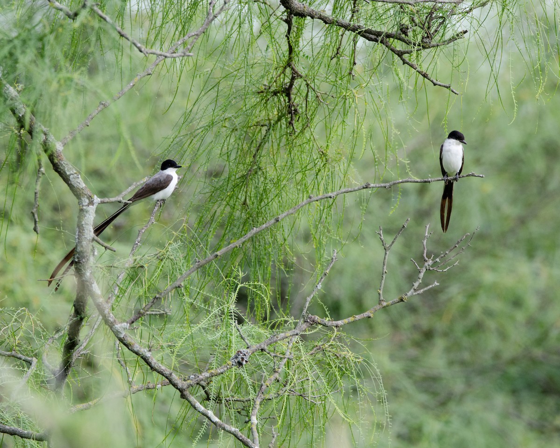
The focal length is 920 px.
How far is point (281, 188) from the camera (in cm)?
165.1
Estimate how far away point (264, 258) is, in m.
1.666
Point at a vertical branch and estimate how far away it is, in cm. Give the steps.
Location: (293, 73)
Edges: (289, 12), (293, 129)
Span in pixels = sqrt((293 - 289)^2 + (129 - 12)^2) = 117 px
Real span: about 20.7 cm
Depth = focal length * real span / span in pixels = 920 * 20.7 / 117 = 162.8 cm
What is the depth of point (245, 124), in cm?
166.2
